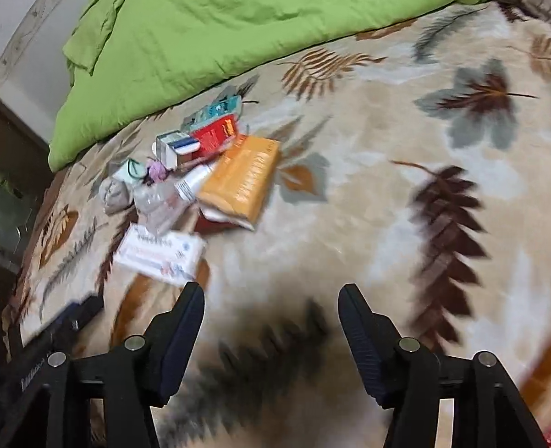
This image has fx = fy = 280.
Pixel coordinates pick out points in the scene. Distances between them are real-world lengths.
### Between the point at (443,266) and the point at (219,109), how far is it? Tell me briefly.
About 347 mm, straight-line.

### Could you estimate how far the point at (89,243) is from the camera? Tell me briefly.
Around 375 mm.

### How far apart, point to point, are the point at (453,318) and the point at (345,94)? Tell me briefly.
roughly 247 mm

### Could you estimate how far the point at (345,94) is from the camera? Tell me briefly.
Estimated at 281 mm.

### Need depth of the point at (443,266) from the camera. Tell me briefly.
It's 164 mm away.

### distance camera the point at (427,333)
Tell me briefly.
About 148 mm.

